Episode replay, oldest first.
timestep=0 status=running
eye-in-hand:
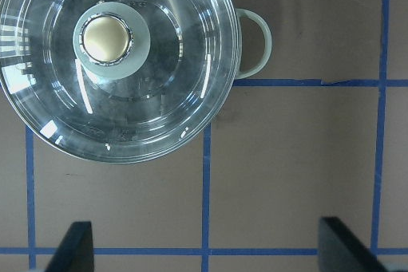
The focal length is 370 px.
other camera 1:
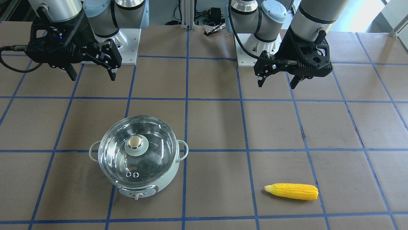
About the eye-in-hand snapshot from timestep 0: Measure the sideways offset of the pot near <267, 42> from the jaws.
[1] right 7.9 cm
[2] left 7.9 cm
[1]
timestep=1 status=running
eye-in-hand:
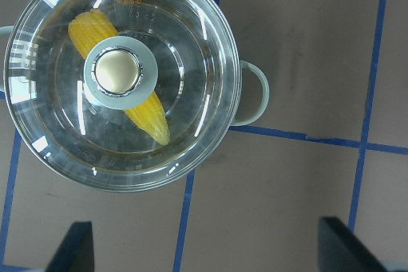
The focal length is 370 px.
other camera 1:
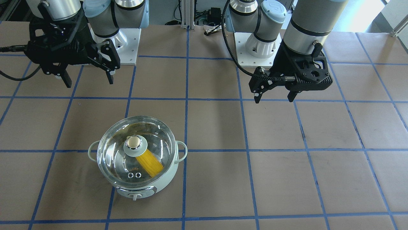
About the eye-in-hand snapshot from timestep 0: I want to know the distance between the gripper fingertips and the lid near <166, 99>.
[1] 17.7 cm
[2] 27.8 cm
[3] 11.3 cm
[2]
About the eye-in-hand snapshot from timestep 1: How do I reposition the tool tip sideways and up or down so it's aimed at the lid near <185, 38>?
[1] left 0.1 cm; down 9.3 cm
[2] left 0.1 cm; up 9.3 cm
[2]
